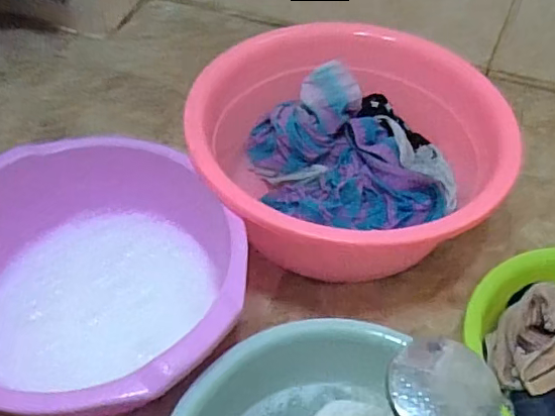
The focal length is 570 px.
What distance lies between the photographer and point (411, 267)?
2.864ft

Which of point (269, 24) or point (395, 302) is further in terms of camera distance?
point (269, 24)

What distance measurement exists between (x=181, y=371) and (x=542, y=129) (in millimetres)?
836

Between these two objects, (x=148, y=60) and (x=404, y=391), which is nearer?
(x=404, y=391)

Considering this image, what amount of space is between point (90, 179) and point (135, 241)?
4.30 inches

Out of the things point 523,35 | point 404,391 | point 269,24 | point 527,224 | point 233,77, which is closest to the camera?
point 404,391

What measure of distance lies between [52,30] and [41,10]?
4.1 centimetres

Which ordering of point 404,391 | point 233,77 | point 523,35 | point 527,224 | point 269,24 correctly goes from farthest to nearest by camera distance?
point 269,24, point 523,35, point 527,224, point 233,77, point 404,391

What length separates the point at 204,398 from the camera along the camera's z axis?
62.0cm

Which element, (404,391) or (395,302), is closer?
(404,391)

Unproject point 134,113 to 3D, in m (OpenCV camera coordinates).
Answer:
(-0.261, -0.173, 1.046)

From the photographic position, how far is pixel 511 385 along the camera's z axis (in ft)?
2.324

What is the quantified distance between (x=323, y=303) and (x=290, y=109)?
31.5 centimetres

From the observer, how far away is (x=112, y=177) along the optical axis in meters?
0.826

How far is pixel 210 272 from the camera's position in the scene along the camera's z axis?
0.810m

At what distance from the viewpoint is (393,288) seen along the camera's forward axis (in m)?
0.867

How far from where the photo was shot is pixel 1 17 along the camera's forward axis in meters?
1.099

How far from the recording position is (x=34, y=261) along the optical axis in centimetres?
76.6

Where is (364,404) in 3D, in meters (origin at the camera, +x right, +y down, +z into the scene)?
(0.106, 0.238, 0.693)

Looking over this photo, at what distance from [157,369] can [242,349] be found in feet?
0.333

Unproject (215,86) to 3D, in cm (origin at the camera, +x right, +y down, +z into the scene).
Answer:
(-8.7, -17.1, 80.5)

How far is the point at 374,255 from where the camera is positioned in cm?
85.7

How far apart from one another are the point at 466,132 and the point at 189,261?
1.533 ft
